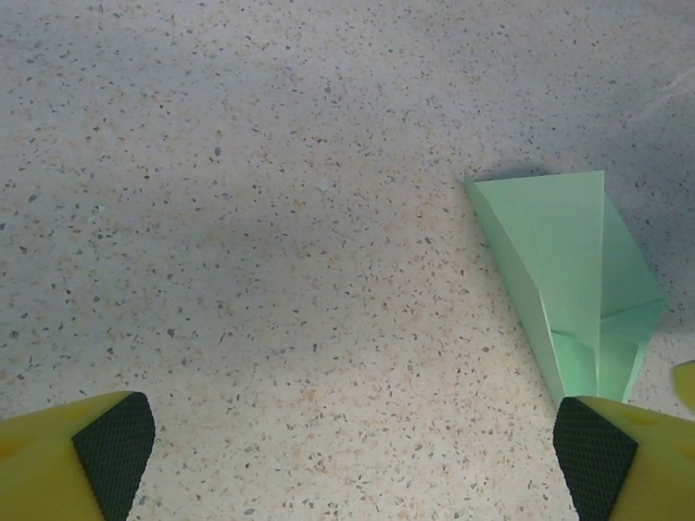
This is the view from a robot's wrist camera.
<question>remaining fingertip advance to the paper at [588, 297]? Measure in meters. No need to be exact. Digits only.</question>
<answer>0.17</answer>
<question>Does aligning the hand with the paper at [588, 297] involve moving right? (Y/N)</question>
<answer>Y</answer>
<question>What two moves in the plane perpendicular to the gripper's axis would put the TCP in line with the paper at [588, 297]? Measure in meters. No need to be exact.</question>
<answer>right: 0.16, down: 0.08</answer>
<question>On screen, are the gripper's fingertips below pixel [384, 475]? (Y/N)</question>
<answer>N</answer>
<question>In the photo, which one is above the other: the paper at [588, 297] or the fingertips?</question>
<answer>the paper at [588, 297]</answer>
